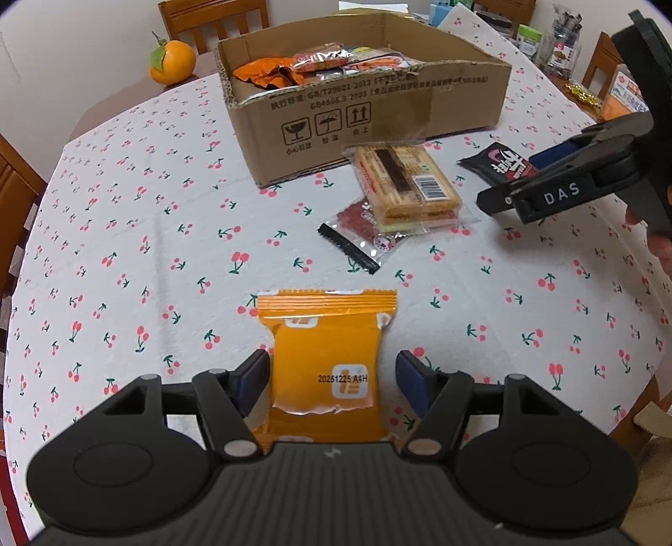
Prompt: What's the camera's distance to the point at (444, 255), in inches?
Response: 7.7

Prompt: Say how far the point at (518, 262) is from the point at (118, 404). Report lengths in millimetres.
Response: 231

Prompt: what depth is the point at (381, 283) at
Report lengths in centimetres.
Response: 18.8

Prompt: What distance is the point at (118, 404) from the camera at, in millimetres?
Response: 70

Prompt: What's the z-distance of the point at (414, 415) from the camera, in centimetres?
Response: 14.9

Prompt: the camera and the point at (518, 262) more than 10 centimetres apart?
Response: Yes

